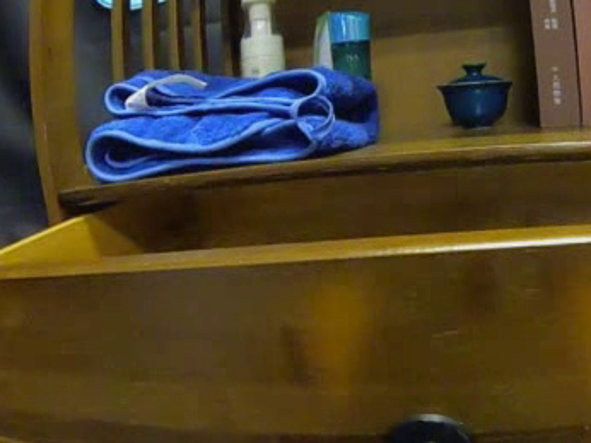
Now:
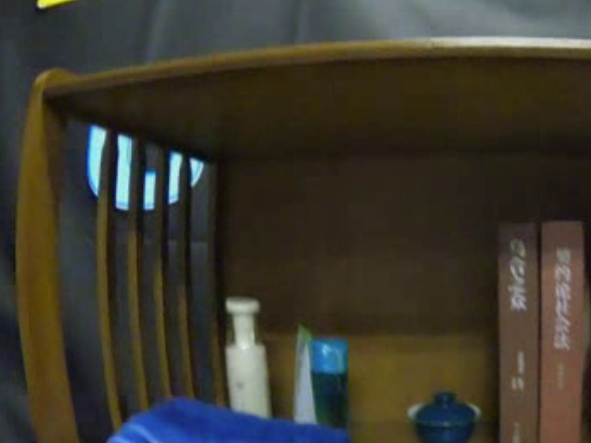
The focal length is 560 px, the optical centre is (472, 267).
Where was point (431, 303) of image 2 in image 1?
[453, 3]
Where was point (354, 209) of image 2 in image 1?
out of view
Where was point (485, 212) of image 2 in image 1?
out of view
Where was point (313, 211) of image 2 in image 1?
out of view
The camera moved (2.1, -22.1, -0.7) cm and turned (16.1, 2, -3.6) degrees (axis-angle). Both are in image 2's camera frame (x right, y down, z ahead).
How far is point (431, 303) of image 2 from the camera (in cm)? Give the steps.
Match in image 1: (453, 3)
Lens distortion: too large to triangulate
Depth by eye ≈ 65.8 cm
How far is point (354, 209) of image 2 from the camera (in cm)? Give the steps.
Match in image 1: out of view, so can't triangulate
Depth by eye ≈ 65.5 cm
